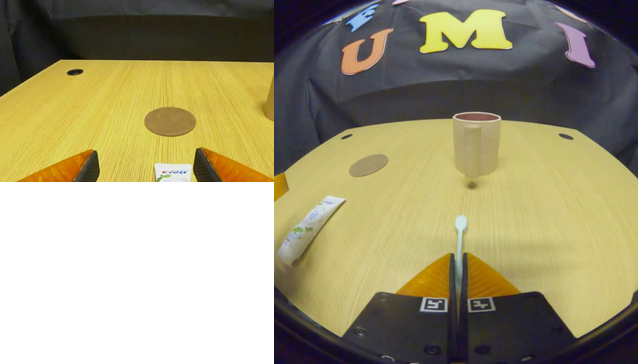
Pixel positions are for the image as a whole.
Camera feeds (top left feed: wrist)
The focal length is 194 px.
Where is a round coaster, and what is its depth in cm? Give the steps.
Location: (169, 121)
Edges: (144, 121), (195, 121)
Span in the image = 195 - 144 = 51 px
Actual span ≈ 8.4 cm
Depth = focal length × actual span / span in the image = 194 × 8.4 / 51 = 32.0 cm
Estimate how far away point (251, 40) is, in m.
0.587
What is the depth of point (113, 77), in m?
0.493
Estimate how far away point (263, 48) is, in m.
0.596
